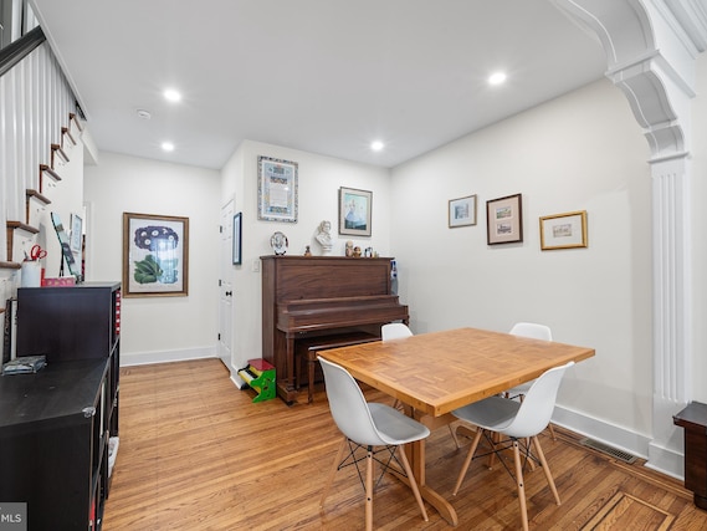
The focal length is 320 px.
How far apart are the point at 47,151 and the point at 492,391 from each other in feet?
10.3

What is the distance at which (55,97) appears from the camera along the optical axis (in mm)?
2225

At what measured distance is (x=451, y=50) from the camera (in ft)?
7.26

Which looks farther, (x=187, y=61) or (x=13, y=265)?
(x=187, y=61)

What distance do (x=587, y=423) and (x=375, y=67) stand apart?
3191 millimetres

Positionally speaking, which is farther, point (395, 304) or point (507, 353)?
point (395, 304)

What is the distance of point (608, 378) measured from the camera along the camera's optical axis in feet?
8.32

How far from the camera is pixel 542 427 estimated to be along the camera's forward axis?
170 cm

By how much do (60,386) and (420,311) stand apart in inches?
139

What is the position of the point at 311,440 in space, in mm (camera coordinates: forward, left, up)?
(2474, 335, -1360)

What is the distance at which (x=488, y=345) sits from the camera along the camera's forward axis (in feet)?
7.53

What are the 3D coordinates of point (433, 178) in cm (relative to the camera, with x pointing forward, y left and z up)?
(404, -97, 108)

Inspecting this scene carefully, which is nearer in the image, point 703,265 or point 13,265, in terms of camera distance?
point 13,265

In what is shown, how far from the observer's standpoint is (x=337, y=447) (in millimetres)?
2397

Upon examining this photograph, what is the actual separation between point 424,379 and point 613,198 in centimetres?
216

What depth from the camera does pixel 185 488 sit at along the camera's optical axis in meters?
1.91

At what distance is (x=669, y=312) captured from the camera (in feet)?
7.10

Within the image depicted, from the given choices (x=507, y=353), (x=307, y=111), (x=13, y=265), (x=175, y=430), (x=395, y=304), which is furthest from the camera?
(x=395, y=304)

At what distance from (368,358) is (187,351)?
140 inches

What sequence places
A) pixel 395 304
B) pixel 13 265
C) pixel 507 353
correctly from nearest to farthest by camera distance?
pixel 13 265 < pixel 507 353 < pixel 395 304

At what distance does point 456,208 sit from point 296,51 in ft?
7.65

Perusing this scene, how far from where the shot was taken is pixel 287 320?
314 cm

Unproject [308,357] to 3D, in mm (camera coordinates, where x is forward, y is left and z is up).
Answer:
(3215, 461, -928)
